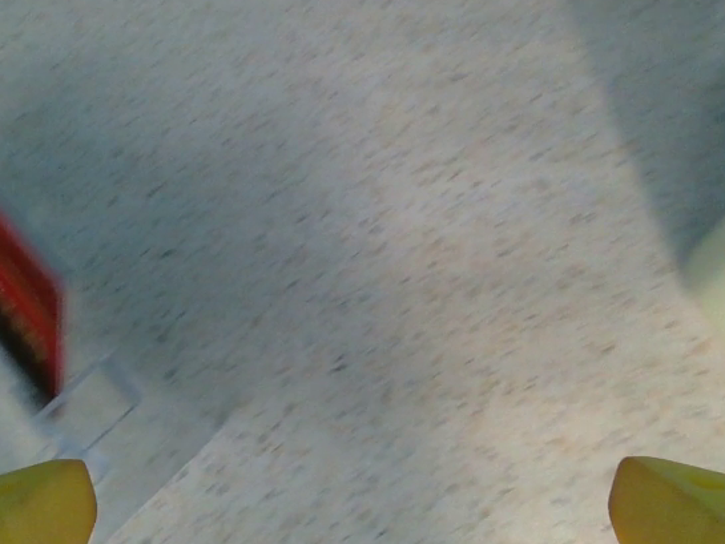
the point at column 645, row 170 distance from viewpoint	0.26 m
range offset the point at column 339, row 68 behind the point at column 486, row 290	0.07 m
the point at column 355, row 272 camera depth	0.24 m
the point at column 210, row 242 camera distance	0.25 m
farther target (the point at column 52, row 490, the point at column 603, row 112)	the point at column 603, row 112
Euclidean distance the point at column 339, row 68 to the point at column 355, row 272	0.13 m
